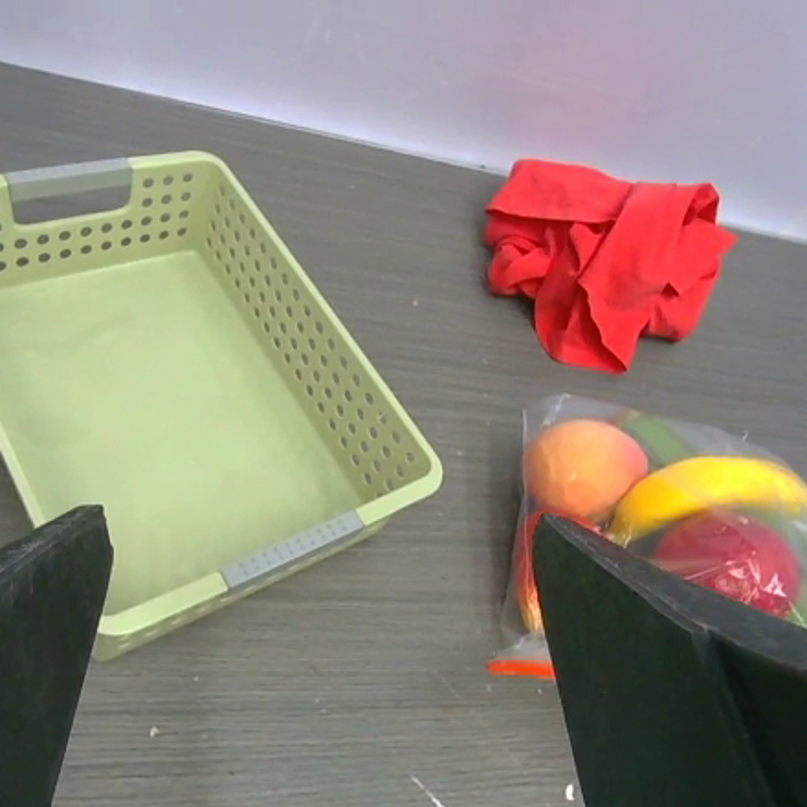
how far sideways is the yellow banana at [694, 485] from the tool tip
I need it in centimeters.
Best guess: 22.7 cm to the right.
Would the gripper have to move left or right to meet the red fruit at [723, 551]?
Right, I think.
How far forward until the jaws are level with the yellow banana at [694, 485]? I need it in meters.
Looks like 0.181 m.
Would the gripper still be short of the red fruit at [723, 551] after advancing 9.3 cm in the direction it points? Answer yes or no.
yes
